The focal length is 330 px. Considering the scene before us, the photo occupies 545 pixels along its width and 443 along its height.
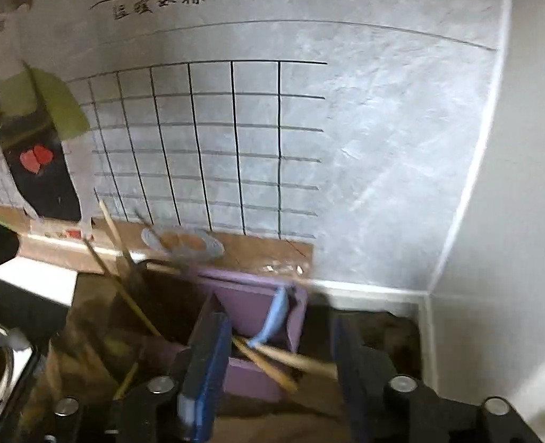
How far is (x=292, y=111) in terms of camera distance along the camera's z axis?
0.893 feet

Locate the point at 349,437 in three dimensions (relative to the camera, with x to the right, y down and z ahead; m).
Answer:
(0.077, 0.217, 0.271)

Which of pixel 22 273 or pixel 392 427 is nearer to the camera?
pixel 392 427

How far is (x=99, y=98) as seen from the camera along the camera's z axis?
29.8 cm

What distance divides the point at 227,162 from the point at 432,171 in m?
0.198

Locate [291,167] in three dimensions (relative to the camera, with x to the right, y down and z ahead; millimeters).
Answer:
(18, -52, 307)

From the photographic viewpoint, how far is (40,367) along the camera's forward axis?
0.333m

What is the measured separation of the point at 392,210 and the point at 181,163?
220 mm

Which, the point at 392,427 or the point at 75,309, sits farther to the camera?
the point at 75,309

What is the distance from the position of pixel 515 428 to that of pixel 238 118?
29.1 centimetres

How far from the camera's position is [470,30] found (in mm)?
190

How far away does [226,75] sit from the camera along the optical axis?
0.263 m

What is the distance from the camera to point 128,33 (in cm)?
24.9

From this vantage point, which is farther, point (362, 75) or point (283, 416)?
point (283, 416)

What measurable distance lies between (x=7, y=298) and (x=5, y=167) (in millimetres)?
229

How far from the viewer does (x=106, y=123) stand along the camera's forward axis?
1.035 ft

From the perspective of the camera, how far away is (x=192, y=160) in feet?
1.067

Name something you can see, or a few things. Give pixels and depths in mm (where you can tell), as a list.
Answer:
- light blue utensil (274,315): 291 mm
- purple utensil box (250,297): 317 mm
- clear dish (181,244)
